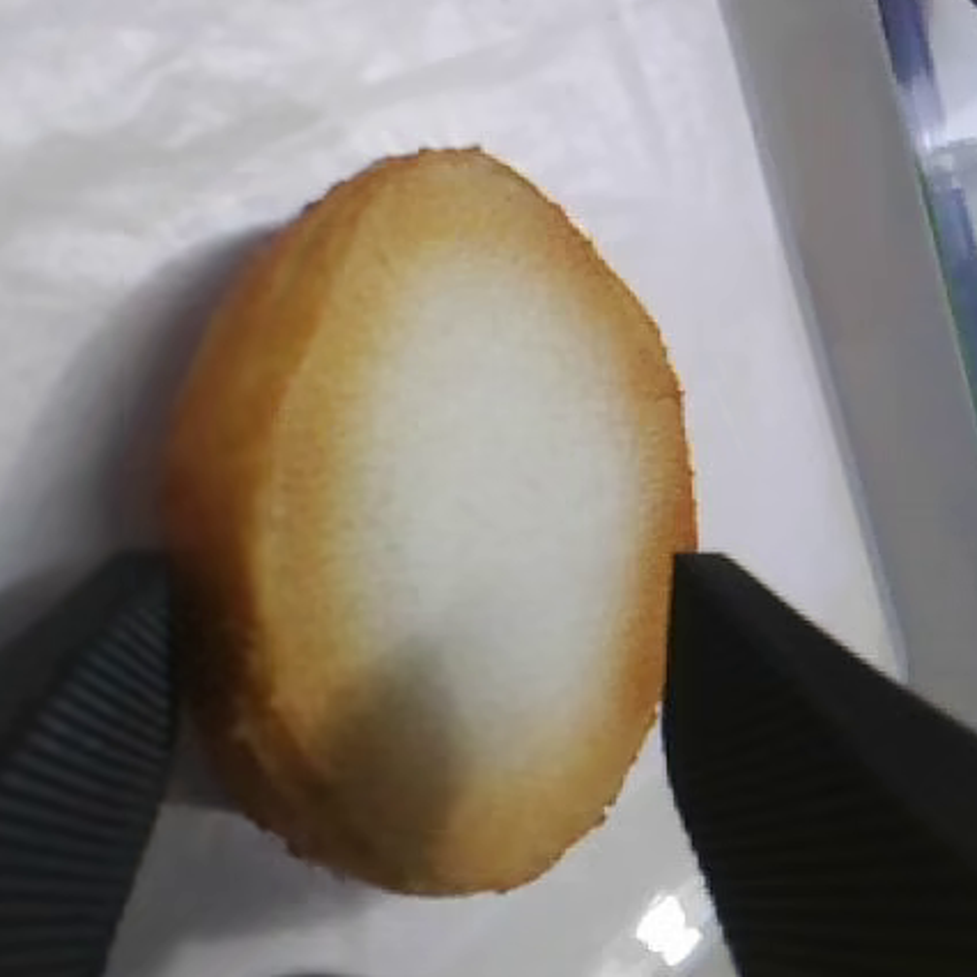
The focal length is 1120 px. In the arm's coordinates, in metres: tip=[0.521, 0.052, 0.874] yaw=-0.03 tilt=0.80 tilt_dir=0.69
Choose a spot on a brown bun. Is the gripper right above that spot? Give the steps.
Brown bun: pixel (431, 499)
Going straight down, the gripper lands at: (357, 622)
Gap right in the picture ≈ 0.012 m
Gap up in the picture ≈ 0.014 m
Picture right, in the arm's axes = (cos(yaw), sin(yaw)) = (cos(-0.03), sin(-0.03)) = (1.000, -0.030)
Picture up, in the arm's axes = (-sin(yaw), cos(yaw)) = (0.030, 1.000)
Move = gap right * picture right + gap up * picture up = 0.012 * (1.000, -0.030) + 0.014 * (0.030, 1.000) = (0.012, 0.014) m
Target = tip + move = (0.521, 0.052) + (0.012, 0.014) = (0.533, 0.066) m
Length of the move = sqrt(0.012^2 + 0.014^2) = 0.018 m
Lined up (within 0.02 m)? 0.018 < 0.02, so yes
